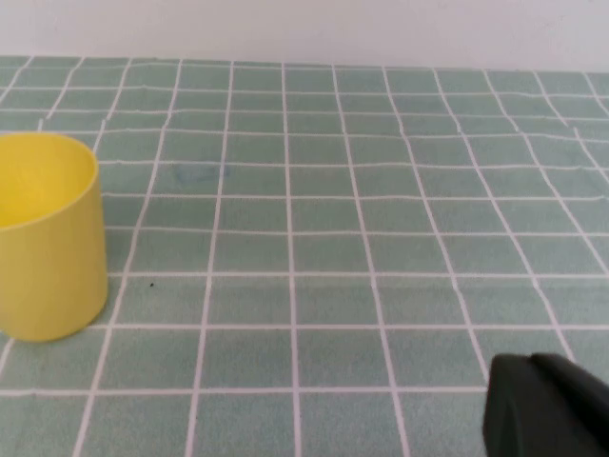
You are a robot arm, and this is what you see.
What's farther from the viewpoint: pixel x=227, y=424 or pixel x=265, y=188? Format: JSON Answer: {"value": "pixel x=265, y=188"}
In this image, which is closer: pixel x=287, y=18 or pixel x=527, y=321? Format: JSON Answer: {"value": "pixel x=527, y=321"}
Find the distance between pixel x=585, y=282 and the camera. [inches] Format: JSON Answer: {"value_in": 14.1}
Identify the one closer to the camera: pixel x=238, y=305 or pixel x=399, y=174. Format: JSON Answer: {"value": "pixel x=238, y=305"}
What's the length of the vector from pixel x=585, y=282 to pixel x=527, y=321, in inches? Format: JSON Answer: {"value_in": 2.3}
